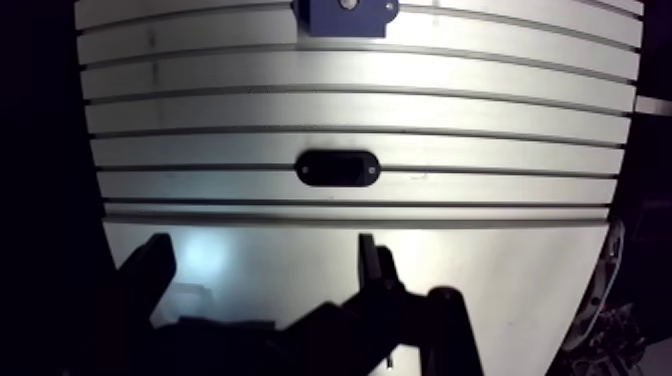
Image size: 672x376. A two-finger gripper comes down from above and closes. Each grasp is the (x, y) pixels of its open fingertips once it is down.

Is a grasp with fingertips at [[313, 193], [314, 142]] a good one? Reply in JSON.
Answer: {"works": true}

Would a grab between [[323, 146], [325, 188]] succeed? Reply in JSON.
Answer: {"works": true}

